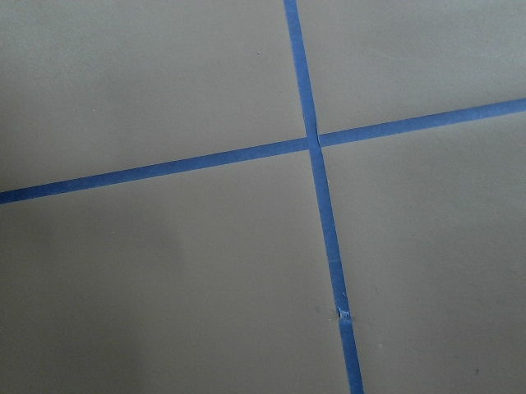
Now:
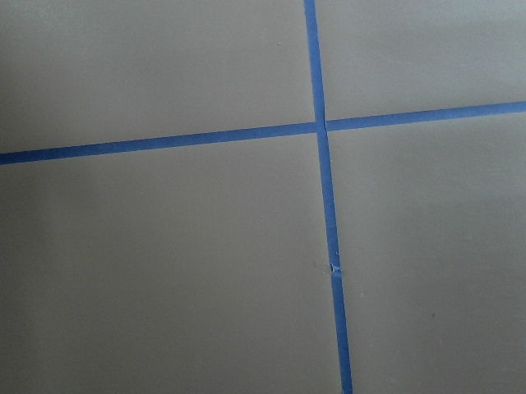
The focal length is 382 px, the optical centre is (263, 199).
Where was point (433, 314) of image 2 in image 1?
[476, 369]
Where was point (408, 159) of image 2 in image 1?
[424, 173]
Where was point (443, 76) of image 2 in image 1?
[459, 70]
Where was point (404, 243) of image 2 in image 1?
[429, 278]
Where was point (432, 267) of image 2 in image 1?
[469, 307]
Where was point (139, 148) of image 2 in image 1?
[108, 182]
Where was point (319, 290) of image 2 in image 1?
[325, 341]
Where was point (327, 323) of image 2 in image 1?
[338, 384]
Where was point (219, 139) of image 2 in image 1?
[195, 166]
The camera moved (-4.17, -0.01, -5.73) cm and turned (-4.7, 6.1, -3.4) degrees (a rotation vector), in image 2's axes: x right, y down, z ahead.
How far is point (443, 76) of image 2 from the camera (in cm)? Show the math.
In image 1: (459, 70)
Lens distortion: small
Without the rotation = (459, 70) rotated by (4.7, -6.1, 3.4) degrees = (423, 52)
Shift in y = 52 - 76 = -24 px
Pixels from centre = 52 - 199 = -147 px
Depth = (focal length * move down - pixels from centre * move ahead) / shift = (382 * (-0.01) - (-147) * (-5.73)) / (-24) = (-3.82 - 842.31) / (-24) = -846.13 / (-24) = 35.3 cm
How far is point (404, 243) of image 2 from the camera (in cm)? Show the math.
In image 1: (429, 278)
Lens distortion: small
Without the rotation = (429, 278) rotated by (4.7, -6.1, 3.4) degrees = (377, 251)
Shift in x = 377 - 404 = -27 px
Pixels from centre = 377 - 263 = 114 px
Depth = (focal length * move right - pixels from centre * move ahead) / shift = (382 * (-4.17) - 114 * (-5.73)) / (-27) = (-1592.94 - (-653.22)) / (-27) = -939.72 / (-27) = 34.8 cm
